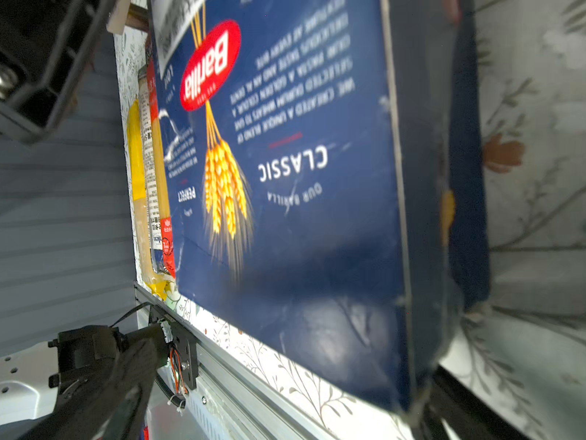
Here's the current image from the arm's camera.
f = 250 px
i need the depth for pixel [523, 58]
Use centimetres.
Roughly 8.7 centimetres
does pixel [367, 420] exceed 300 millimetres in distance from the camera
No
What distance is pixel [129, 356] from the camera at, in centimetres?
Roughly 7.9 centimetres
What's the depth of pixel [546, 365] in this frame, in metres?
Roughly 0.091 metres
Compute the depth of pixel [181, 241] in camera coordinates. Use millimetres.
Roughly 137 millimetres
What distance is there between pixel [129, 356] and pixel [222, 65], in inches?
Roughly 3.9 inches
